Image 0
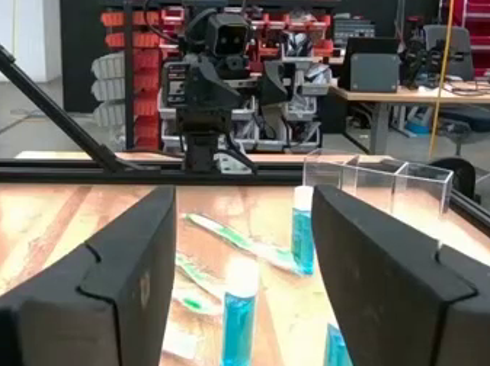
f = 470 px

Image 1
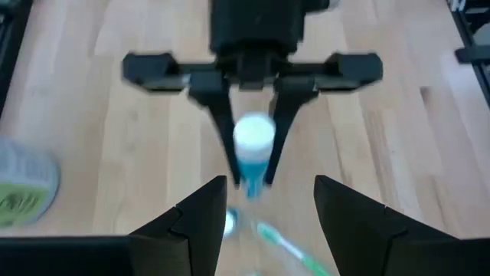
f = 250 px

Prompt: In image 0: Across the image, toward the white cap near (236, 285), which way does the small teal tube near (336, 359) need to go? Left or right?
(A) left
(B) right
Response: (A)

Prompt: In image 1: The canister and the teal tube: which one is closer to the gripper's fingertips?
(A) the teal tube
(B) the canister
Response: (A)

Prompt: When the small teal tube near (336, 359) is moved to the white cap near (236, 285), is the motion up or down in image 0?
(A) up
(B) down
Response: (A)

